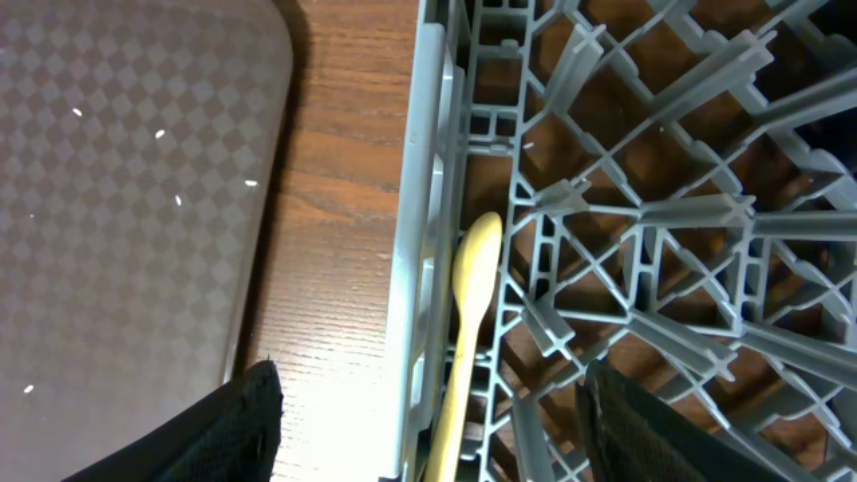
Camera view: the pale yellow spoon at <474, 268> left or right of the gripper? right
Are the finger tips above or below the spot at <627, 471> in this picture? above
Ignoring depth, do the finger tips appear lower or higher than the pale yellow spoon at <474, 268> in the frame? lower
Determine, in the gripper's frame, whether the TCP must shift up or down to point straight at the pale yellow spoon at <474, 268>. down
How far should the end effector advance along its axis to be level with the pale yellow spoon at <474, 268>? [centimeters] 11.4 centimeters
